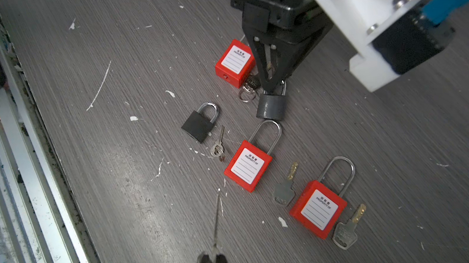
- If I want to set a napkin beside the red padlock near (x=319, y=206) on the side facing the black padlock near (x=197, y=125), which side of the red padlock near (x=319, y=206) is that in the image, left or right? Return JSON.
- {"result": "left"}
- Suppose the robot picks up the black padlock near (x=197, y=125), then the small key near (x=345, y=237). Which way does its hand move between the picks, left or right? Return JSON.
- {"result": "right"}
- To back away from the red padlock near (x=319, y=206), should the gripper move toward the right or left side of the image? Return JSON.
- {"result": "left"}
